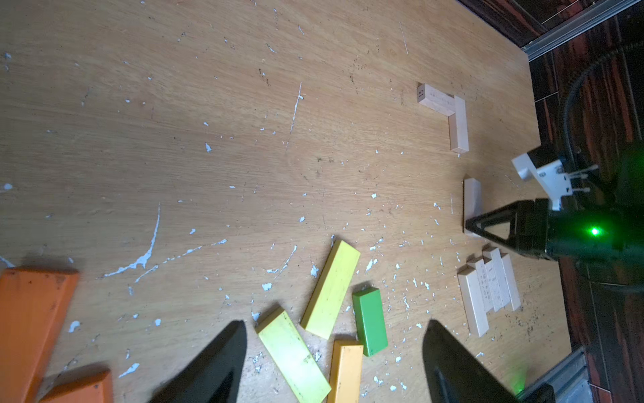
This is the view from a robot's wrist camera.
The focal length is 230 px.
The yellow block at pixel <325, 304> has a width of 3.3 cm.
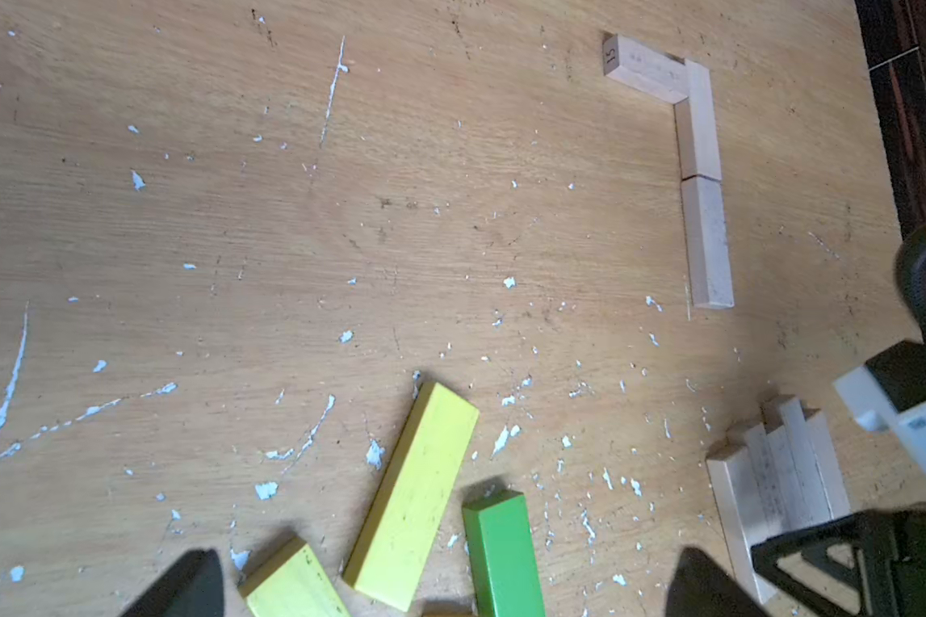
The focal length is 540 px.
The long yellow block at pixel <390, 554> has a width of 3.2 cm.
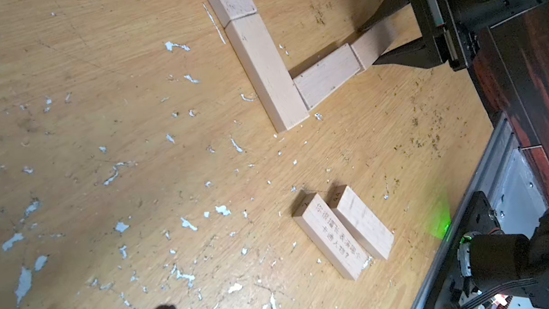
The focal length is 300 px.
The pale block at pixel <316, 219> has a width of 2.8 cm.
